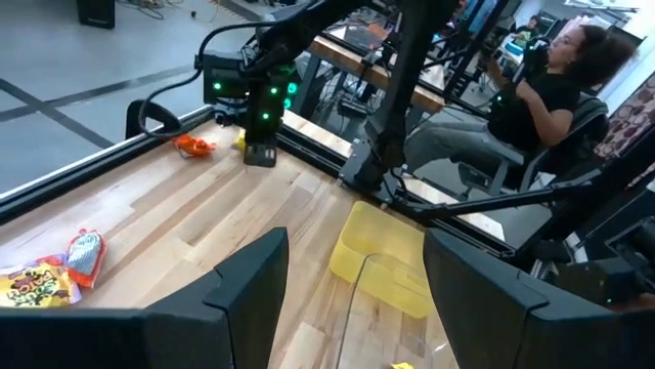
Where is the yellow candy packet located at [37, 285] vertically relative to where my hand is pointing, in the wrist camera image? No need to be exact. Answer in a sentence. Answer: That's 6 in down, gripper frame.
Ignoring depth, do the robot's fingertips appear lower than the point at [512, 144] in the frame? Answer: Yep.
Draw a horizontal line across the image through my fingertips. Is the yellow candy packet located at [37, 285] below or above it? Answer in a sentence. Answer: In the image, the yellow candy packet located at [37, 285] is below the fingertips.
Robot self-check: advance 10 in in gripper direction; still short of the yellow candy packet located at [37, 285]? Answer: Nope
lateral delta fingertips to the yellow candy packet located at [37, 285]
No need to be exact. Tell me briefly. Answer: 12 in to the left, more or less.
